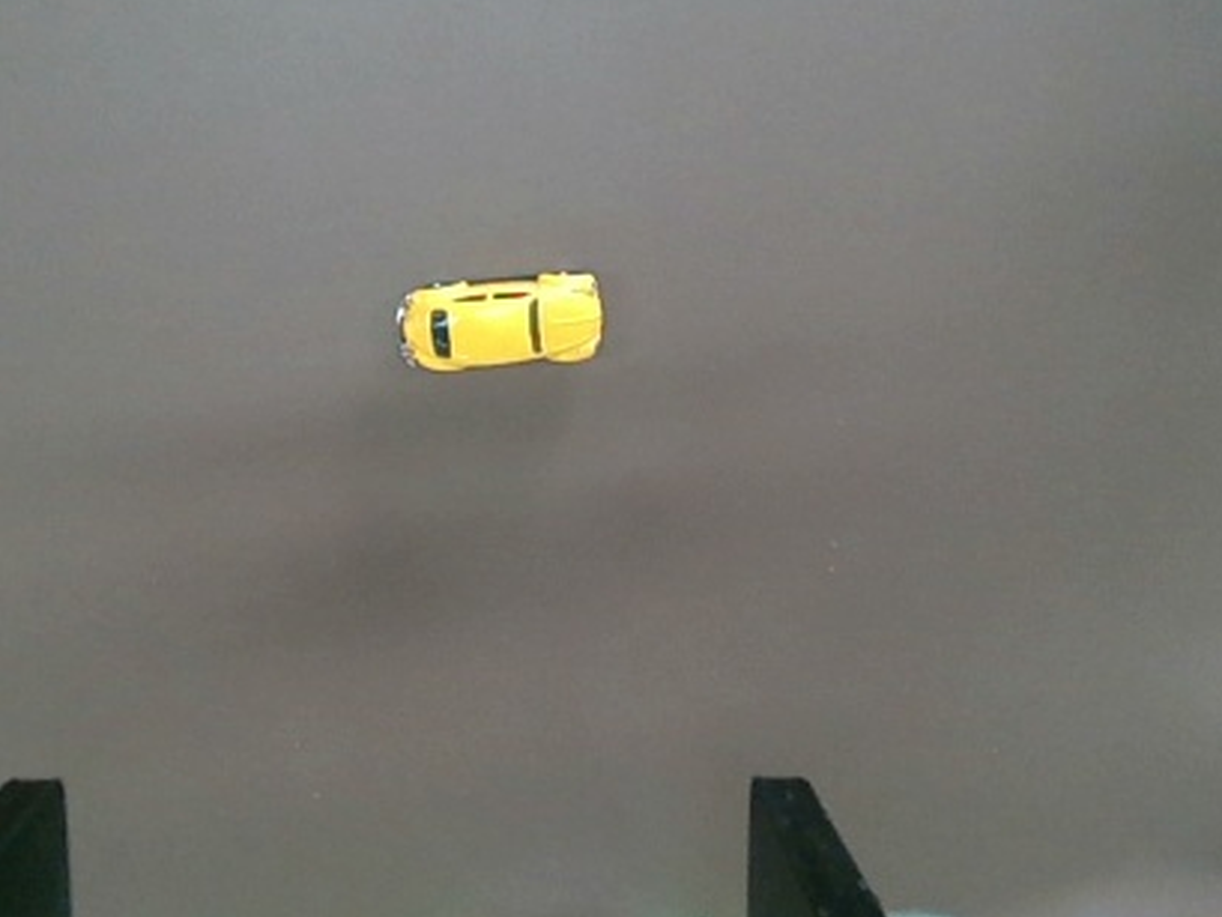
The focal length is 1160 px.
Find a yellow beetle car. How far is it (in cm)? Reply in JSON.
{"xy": [539, 315], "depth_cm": 60.5}
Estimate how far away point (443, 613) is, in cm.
67.2
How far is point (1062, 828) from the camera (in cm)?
71.8
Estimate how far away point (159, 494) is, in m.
0.65
